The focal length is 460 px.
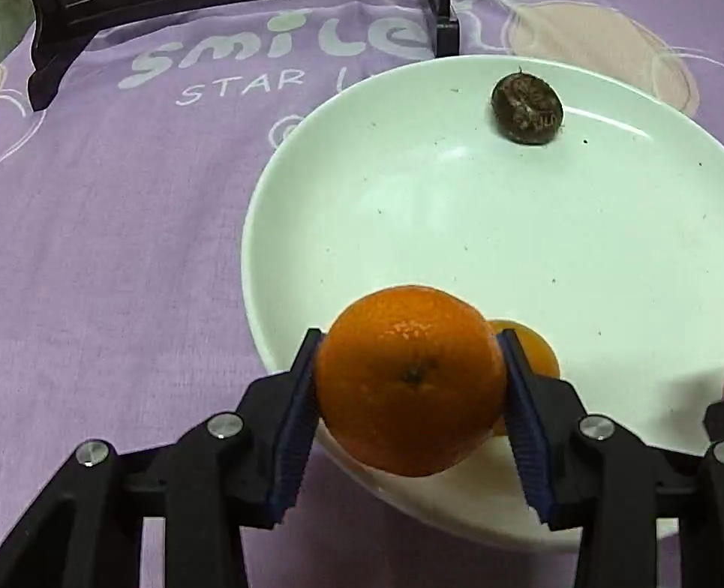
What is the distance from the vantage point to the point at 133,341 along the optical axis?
18.0cm

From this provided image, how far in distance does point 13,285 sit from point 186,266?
0.106 meters

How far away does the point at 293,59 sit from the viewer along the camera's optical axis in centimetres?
27.5

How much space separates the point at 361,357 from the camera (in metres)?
0.093

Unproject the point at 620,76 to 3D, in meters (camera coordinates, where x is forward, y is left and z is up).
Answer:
(0.256, -0.177, 0.146)

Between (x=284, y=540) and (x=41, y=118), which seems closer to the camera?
(x=284, y=540)

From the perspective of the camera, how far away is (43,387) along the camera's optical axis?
0.550 ft

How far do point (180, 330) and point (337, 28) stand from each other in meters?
0.246

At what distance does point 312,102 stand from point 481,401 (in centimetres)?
20.9

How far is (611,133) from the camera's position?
224 millimetres

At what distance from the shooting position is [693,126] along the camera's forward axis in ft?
0.648

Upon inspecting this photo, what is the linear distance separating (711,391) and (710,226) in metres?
0.096

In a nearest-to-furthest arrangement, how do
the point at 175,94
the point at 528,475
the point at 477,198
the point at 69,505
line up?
the point at 69,505, the point at 528,475, the point at 477,198, the point at 175,94

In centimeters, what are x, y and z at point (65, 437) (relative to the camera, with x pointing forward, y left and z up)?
(15.7, 12.3, -6.4)

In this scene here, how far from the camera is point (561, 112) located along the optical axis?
0.725 feet

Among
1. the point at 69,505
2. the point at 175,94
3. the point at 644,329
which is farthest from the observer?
the point at 175,94

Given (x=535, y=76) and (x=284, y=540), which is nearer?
(x=284, y=540)

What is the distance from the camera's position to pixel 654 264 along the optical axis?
0.605ft

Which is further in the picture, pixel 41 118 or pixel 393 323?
pixel 41 118

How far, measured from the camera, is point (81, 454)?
0.238 feet

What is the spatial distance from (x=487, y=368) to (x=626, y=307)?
117mm

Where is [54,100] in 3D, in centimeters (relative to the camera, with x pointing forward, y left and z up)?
(29.0, 25.6, 14.3)

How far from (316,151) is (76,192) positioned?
0.146 metres
